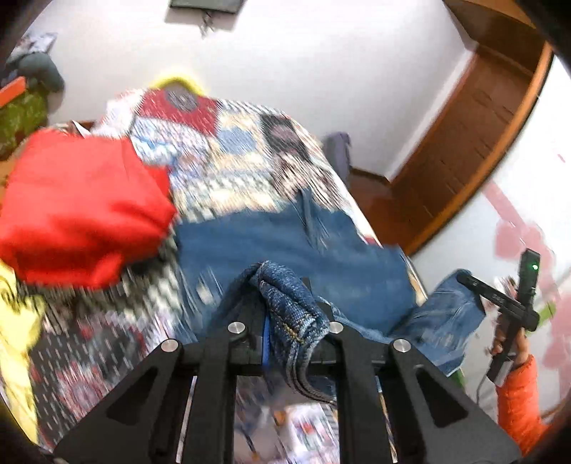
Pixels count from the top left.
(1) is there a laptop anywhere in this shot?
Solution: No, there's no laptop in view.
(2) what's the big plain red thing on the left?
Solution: It's a piece of red fabric, maybe a cushion or a garment.
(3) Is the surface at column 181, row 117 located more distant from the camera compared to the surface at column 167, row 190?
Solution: Yes.
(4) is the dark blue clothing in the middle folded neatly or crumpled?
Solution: Crumpled and spread out
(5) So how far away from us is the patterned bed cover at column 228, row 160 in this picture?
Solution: 20.9 in, roughly.
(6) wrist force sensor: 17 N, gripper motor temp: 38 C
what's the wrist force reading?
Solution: 17 N
